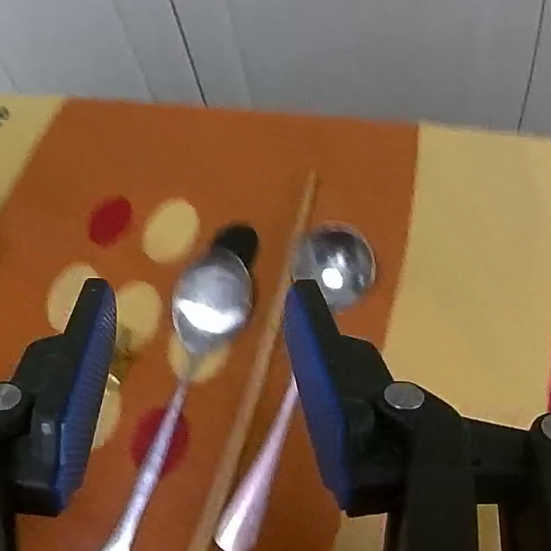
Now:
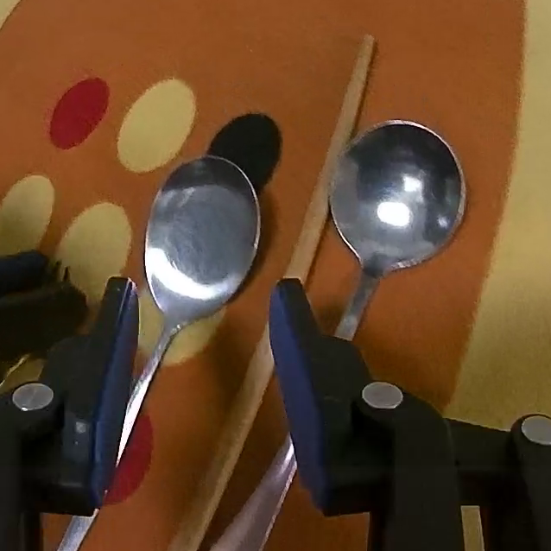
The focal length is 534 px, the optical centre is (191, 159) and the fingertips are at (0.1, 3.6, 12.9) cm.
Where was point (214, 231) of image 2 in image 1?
[221, 295]
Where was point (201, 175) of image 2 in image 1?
[209, 259]
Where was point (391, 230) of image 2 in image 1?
[331, 290]
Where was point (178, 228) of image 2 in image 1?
[198, 294]
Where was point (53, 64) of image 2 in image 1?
[83, 184]
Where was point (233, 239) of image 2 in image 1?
[234, 300]
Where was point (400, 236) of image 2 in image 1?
[336, 295]
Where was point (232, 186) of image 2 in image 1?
[231, 265]
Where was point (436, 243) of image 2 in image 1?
[358, 298]
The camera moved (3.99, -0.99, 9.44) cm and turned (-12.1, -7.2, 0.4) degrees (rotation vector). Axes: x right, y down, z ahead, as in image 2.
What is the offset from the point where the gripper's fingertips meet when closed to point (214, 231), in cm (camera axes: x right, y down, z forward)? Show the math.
Same point in image 1: (221, 295)
Lens distortion: small
Without the rotation = (221, 295) rotated by (12.1, 7.2, -0.4) degrees = (288, 180)
Shift in x = 288 - 214 = 74 px
Pixels from centre = 288 - 191 = 97 px
Depth = (focal length * move right - pixels from centre * move ahead) / shift = (534 * 3.99 - 97 * 9.44) / 74 = (2130.66 - 915.68) / 74 = 1214.98 / 74 = 16.4 cm
Right of the camera = (x - centre x) * depth / focal length = (214 - 191) * 16.4 / 534 = 0.7 cm
Down from the camera = (y - centre y) * depth / focal length = (231 - 159) * 16.4 / 534 = 2.2 cm
From the fingertips = (right, down, depth) - fingertips = (0.7, 2.2, 16.4) - (0.1, 3.6, 12.9) = (0.6, -1.4, 3.5) cm
Is that point where the fingertips would close? no
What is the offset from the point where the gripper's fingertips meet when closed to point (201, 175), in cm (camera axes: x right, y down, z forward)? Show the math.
Same point in image 1: (209, 259)
Lens distortion: small
Without the rotation = (209, 259) rotated by (12.1, 7.2, -0.4) degrees = (276, 145)
Shift in x = 276 - 201 = 75 px
Pixels from centre = 276 - 191 = 85 px
Depth = (focal length * move right - pixels from centre * move ahead) / shift = (534 * 3.99 - 85 * 9.44) / 75 = (2130.66 - 802.4) / 75 = 1328.26 / 75 = 17.7 cm
Right of the camera = (x - centre x) * depth / focal length = (201 - 191) * 17.7 / 534 = 0.3 cm
Down from the camera = (y - centre y) * depth / focal length = (175 - 159) * 17.7 / 534 = 0.5 cm
From the fingertips = (right, down, depth) - fingertips = (0.3, 0.5, 17.7) - (0.1, 3.6, 12.9) = (0.2, -3.1, 4.8) cm
Is that point where the fingertips would close? no
